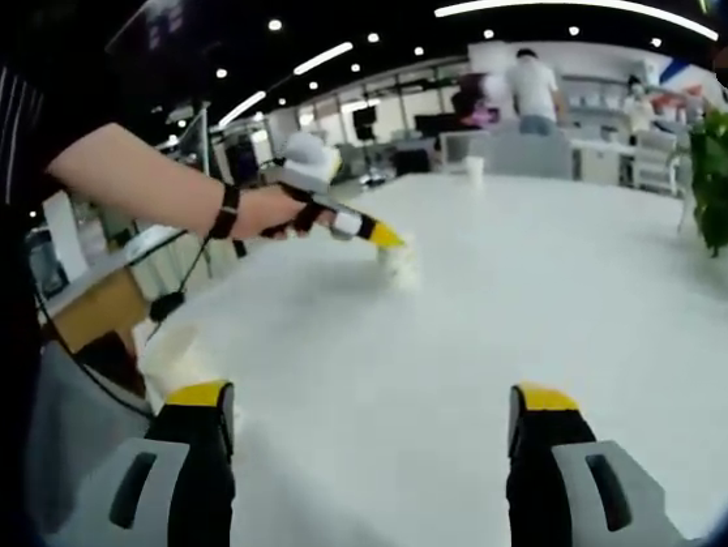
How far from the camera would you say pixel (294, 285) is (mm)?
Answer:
479 millimetres
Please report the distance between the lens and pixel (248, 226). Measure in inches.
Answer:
12.3 inches
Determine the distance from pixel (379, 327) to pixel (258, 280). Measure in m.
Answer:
0.308 metres
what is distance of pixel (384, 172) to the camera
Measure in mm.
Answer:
4737 millimetres
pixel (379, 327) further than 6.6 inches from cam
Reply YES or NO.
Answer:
YES
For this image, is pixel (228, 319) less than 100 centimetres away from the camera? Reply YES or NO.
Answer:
YES
